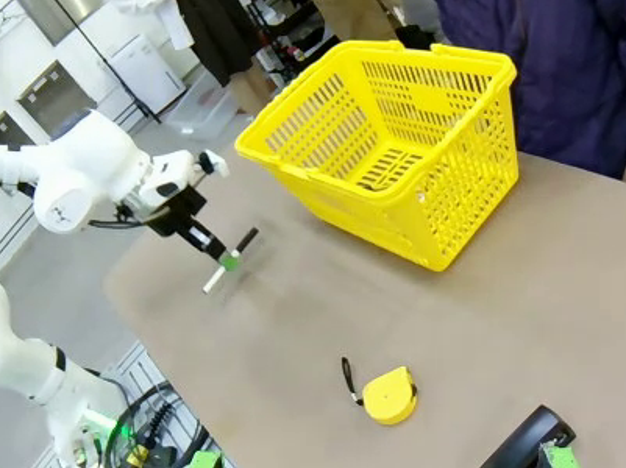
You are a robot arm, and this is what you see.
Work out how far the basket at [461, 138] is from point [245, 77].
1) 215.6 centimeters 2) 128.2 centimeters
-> 1)
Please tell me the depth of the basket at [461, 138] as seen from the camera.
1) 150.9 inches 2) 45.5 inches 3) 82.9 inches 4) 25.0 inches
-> 4)
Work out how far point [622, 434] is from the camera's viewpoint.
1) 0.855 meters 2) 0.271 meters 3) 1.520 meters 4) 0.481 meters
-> 4)
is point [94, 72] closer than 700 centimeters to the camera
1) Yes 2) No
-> 1)
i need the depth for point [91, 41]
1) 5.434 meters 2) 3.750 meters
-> 2)
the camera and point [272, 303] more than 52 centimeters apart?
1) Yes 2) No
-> 1)
